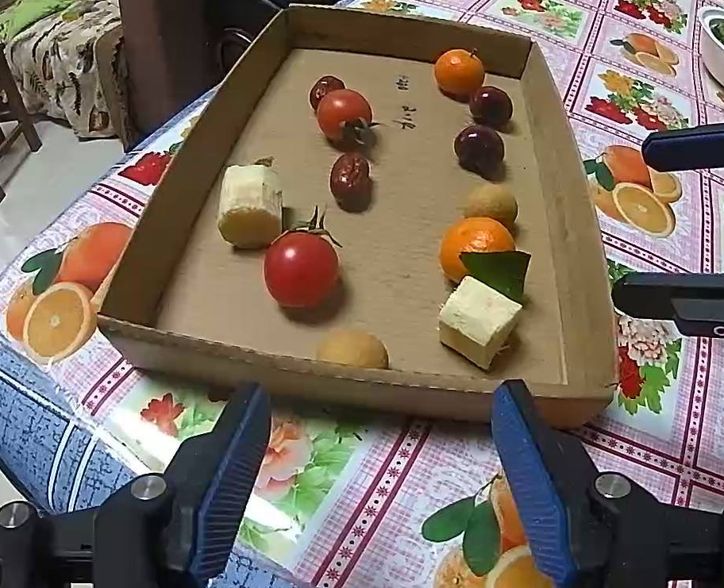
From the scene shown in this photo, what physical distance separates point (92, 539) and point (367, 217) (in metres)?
0.207

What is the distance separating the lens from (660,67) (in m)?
0.388

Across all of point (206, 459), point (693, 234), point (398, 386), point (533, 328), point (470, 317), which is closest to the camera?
point (206, 459)

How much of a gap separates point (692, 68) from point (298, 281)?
0.487 meters

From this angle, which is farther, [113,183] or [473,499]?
[113,183]

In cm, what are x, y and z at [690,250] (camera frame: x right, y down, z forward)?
(20.3, -2.4, 25.3)

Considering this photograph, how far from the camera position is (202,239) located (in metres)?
0.241

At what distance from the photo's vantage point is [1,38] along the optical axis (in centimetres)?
140.7

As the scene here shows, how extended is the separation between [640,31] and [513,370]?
1.515 feet

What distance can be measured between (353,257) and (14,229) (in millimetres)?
1601

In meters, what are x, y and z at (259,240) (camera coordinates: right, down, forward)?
(-0.050, -0.026, 0.231)

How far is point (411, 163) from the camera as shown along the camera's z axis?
0.279 m

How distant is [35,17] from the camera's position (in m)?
1.457

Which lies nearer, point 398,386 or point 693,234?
point 398,386

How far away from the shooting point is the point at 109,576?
57mm

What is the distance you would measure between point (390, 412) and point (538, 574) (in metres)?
0.088

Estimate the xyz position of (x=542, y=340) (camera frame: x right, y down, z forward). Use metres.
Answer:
(0.083, 0.022, 0.215)

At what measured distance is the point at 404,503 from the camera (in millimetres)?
170

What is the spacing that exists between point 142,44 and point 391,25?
1196 millimetres

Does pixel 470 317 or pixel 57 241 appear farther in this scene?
pixel 57 241

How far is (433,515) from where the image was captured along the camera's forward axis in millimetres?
167

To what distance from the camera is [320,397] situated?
0.180 meters

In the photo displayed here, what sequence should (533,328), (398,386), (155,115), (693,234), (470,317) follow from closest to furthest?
(398,386) < (470,317) < (533,328) < (693,234) < (155,115)
